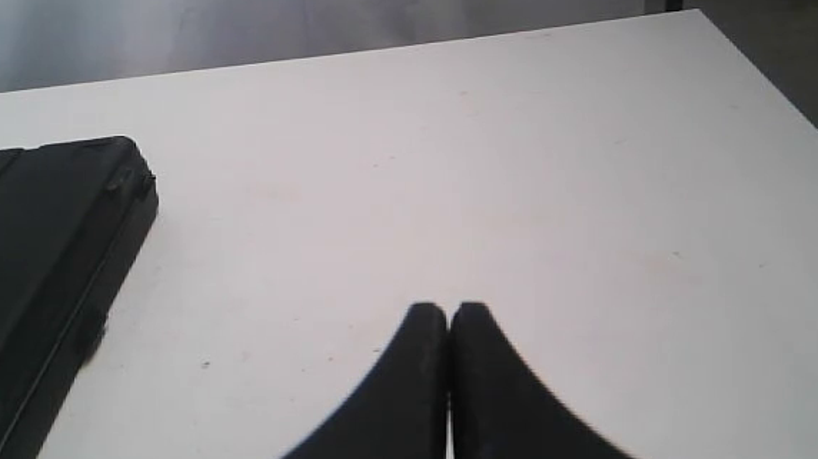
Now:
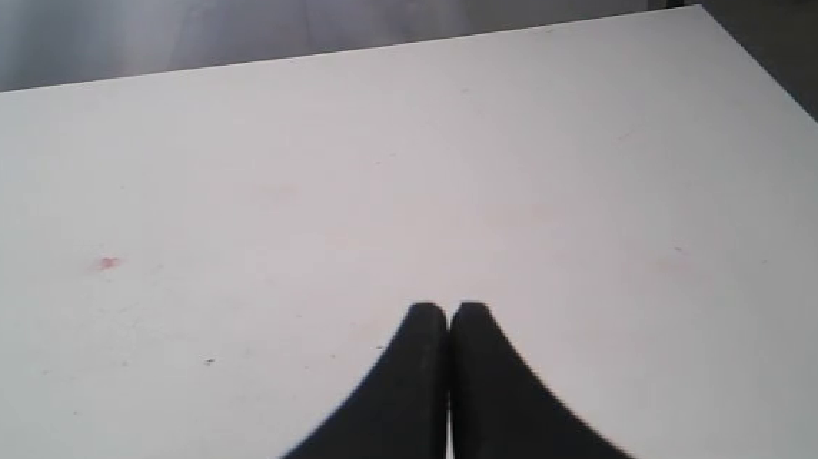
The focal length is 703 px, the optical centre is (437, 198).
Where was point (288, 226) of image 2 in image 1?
[286, 229]
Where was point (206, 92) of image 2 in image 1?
[205, 93]
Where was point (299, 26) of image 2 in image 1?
[298, 28]
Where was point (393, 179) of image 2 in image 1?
[392, 182]
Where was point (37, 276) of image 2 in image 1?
hidden
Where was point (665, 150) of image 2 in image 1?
[664, 154]
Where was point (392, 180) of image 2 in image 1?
[391, 183]
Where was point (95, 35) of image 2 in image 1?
[93, 35]
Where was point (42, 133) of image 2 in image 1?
[39, 134]
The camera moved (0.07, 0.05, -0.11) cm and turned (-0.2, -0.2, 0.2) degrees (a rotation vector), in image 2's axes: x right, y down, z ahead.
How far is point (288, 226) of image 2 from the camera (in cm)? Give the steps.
Match in image 1: (286, 229)
Lens distortion: small
With the camera's turn undone = (286, 229) rotated by (0.2, 0.2, -0.2) degrees = (289, 227)
Disparity in x = 289 - 288 = 1 px, too small to triangulate
Depth ≈ 45.0 cm
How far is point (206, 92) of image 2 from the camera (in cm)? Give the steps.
Match in image 1: (205, 93)
Lens distortion: small
With the camera's turn undone = (205, 93) rotated by (0.2, 0.2, -0.2) degrees = (207, 91)
Disparity in x = 207 - 206 = 1 px, too small to triangulate
Depth ≈ 62.6 cm
